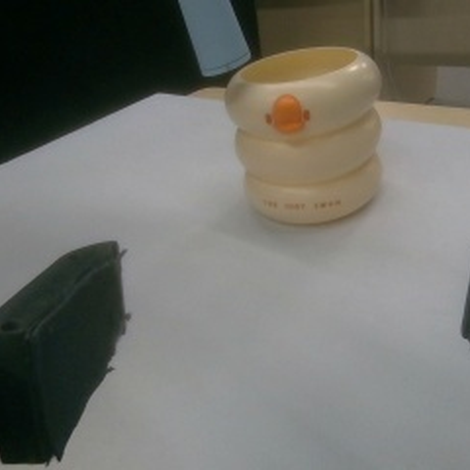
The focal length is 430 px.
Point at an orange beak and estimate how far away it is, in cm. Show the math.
Pixel: (286, 118)
Opposite edges: (272, 106), (305, 123)
Apparent span = sqrt((305 - 272)**2 + (123 - 106)**2) = 37 px
Physical span ~ 2.2 cm
Distance = focal length * physical span / apparent span = 430 * 2.2 / 37 = 25.6 cm
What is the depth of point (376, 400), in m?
0.187
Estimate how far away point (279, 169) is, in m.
0.275
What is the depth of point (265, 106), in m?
0.252
